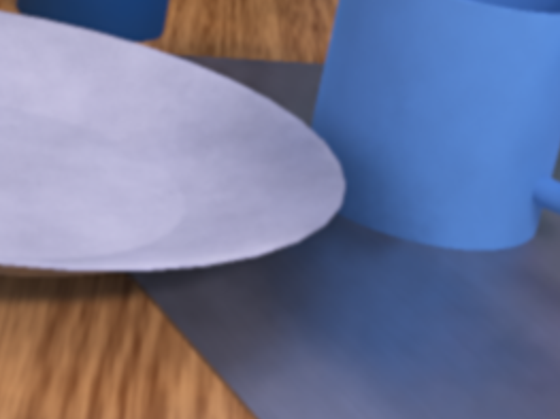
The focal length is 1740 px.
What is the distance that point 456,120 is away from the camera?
1.788 feet

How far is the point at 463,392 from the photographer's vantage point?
463mm

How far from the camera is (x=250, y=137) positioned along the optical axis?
57.3 cm

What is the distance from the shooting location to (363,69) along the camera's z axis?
55.5 centimetres
